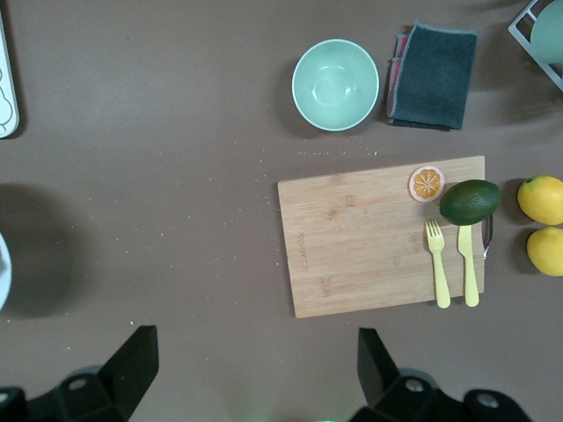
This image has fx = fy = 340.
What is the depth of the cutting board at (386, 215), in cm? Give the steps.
Physical size: about 23.6 cm
Endpoints: (380, 168), (398, 304)
Apparent size = sqrt((398 - 380)^2 + (304 - 168)^2) = 137 px
Distance = focal length * physical size / apparent size = 340 * 23.6 / 137 = 58.6 cm
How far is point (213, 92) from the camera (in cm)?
51.4
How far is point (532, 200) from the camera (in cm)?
52.1
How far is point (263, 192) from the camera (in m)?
0.55
